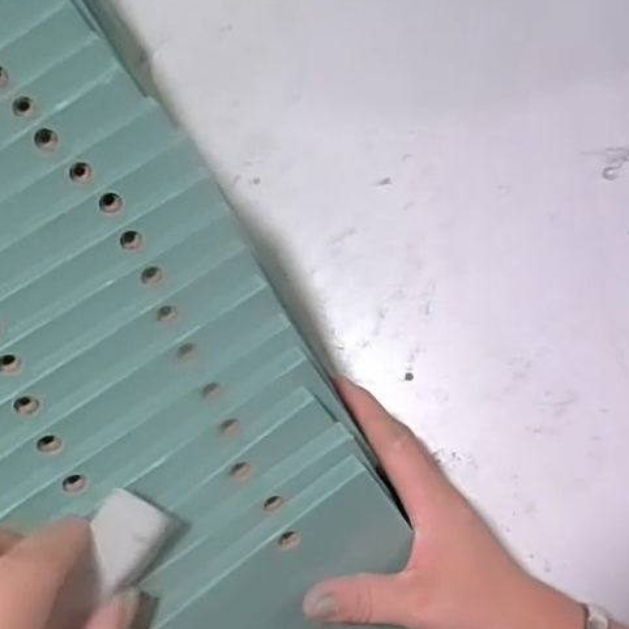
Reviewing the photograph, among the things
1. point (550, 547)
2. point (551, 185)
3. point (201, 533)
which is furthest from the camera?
point (551, 185)

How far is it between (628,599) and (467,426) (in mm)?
139

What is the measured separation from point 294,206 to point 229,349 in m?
0.166

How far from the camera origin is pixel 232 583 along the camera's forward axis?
1.034ft

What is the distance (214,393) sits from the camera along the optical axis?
0.320 m

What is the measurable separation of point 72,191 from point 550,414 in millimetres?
267

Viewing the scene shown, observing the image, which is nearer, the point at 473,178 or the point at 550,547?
the point at 550,547

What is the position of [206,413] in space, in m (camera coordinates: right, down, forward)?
(-0.043, 0.042, 0.319)

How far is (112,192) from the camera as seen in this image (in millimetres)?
339

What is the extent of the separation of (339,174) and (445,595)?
26.5 cm

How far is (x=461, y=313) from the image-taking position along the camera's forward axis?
44.2cm

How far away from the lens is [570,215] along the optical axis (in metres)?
0.449

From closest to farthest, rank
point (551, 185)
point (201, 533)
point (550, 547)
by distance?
1. point (201, 533)
2. point (550, 547)
3. point (551, 185)

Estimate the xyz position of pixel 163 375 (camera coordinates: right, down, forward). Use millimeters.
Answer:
(-60, 27, 324)

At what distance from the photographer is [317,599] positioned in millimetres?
307

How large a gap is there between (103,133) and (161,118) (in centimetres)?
2.3

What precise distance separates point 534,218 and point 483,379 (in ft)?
0.341

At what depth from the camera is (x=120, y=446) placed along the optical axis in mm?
318

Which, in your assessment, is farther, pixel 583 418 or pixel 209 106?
pixel 209 106

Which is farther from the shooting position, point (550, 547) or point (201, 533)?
point (550, 547)

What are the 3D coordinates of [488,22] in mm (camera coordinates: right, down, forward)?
(108, -172, 481)

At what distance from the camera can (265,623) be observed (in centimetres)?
32.4

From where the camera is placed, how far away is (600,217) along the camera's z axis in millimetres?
446
